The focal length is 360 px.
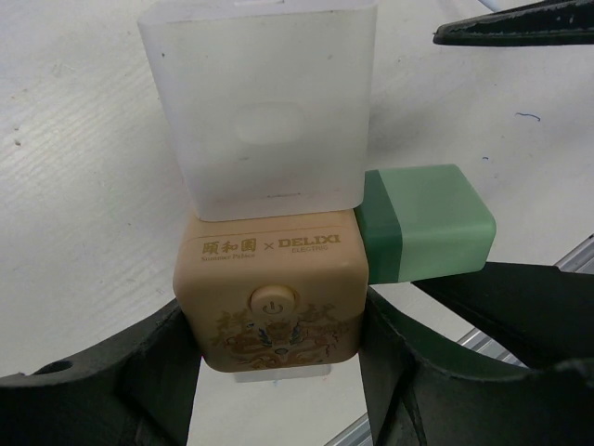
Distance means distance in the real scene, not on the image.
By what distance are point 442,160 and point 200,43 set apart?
0.206 m

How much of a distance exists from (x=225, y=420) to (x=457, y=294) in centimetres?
19.8

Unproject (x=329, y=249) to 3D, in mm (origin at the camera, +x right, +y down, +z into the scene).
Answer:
(8, 7, 102)

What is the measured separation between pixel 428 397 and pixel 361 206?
0.068 metres

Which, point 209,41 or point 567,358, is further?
point 567,358

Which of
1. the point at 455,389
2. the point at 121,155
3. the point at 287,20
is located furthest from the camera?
the point at 121,155

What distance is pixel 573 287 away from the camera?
0.131 meters

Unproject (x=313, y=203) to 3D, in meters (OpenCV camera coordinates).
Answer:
(0.003, -0.007, 0.108)

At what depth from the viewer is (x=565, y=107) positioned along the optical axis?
0.878 ft

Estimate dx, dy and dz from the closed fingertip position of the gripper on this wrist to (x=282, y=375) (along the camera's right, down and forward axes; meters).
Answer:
(-0.006, 0.082, 0.108)

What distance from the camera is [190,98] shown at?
85 mm

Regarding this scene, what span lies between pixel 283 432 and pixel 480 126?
0.867ft

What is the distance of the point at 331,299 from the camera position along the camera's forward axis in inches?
4.21

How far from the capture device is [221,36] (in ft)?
0.254

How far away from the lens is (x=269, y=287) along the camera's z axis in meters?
0.101

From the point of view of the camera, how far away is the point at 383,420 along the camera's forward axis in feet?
0.319

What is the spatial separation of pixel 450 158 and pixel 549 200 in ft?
0.354

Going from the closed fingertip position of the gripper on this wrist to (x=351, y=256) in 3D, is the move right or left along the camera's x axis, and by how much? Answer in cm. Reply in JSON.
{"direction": "right", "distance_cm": 2.2}

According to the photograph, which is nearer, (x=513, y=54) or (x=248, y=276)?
(x=248, y=276)

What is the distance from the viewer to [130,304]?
0.688 feet

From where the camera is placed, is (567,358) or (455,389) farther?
(567,358)

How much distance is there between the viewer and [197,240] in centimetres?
10.4

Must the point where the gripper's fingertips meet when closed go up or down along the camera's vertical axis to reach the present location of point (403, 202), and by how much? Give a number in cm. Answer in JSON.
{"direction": "up", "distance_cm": 3.2}

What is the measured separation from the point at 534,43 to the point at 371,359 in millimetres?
97

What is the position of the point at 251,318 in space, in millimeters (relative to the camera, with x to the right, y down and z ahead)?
(-16, 28, 109)

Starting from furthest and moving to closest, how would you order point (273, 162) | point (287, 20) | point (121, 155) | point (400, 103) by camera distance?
point (400, 103), point (121, 155), point (273, 162), point (287, 20)

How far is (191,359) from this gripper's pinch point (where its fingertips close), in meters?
0.046
